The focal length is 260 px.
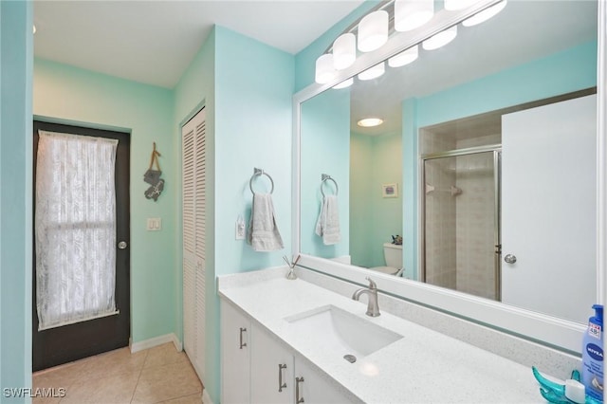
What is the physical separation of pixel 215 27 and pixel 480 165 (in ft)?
5.32

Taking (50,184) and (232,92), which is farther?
(50,184)

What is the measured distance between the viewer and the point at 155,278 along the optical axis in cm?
244

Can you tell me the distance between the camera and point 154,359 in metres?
2.21

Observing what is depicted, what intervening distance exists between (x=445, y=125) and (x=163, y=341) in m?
2.89

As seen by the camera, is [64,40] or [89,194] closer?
[64,40]

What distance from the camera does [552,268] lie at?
838mm

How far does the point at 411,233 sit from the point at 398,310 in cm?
36

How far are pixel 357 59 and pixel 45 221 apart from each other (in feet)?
8.26

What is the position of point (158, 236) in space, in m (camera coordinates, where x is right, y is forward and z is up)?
(-1.37, 2.46, -0.33)

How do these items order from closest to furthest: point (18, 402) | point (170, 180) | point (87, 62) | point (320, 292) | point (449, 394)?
point (18, 402) → point (449, 394) → point (320, 292) → point (87, 62) → point (170, 180)

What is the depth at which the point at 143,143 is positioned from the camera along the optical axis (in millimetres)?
2375

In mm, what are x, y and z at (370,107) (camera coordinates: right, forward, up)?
(376, 1468, 531)

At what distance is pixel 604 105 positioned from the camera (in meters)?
0.63

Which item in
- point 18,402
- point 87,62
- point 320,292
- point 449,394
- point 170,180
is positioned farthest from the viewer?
point 170,180

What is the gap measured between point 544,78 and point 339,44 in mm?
874

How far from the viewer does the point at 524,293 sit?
89 cm

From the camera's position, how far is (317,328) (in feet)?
4.13

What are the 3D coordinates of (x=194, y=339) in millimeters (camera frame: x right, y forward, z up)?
(-858, 2061, -1082)

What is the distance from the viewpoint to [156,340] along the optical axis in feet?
7.96

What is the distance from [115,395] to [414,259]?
85.5 inches

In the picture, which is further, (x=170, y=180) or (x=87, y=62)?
(x=170, y=180)

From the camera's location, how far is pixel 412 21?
105 cm
